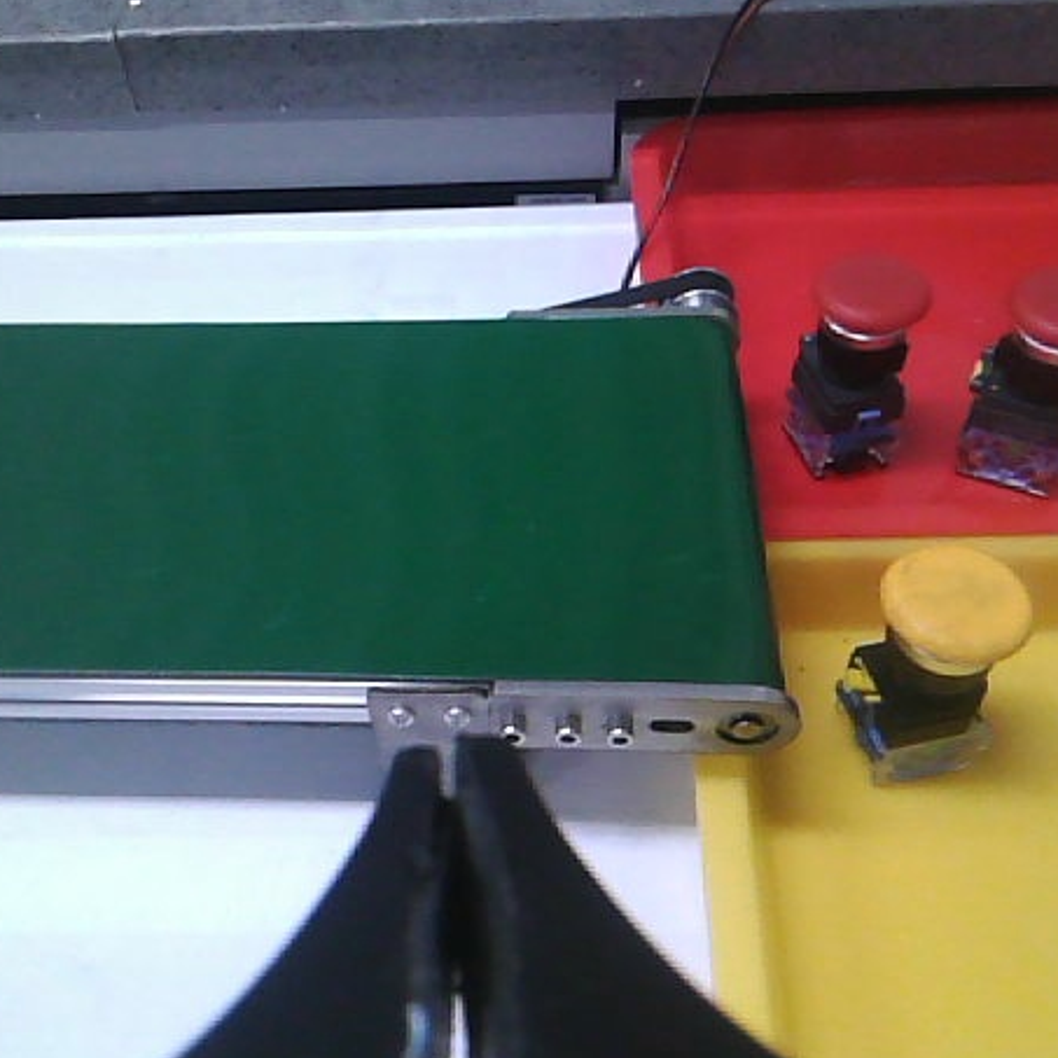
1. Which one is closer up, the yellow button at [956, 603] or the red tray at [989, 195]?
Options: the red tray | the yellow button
the yellow button
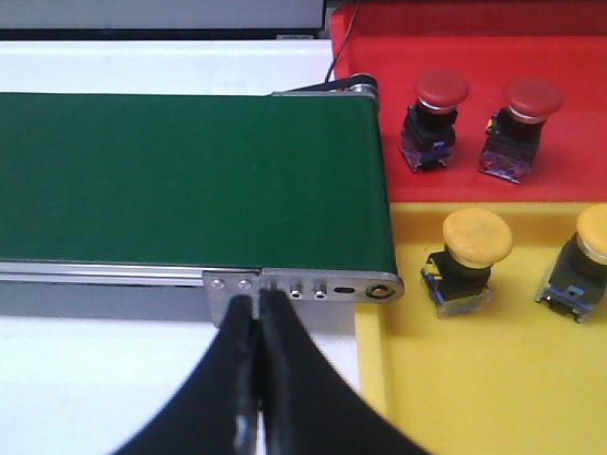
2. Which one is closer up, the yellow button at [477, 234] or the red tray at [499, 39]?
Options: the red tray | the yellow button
the yellow button
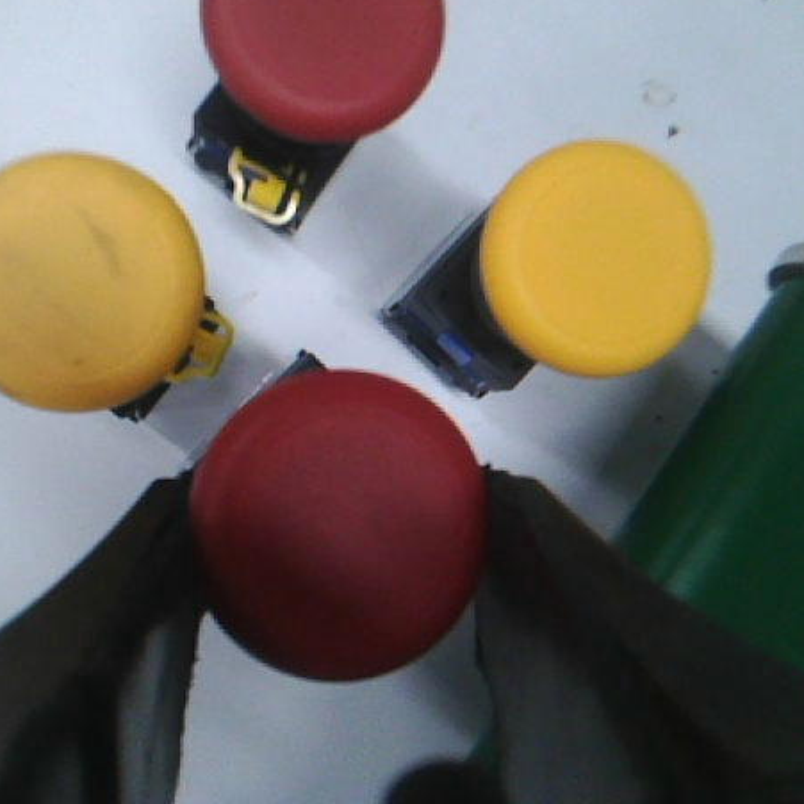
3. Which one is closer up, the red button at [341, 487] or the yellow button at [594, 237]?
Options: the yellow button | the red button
the red button
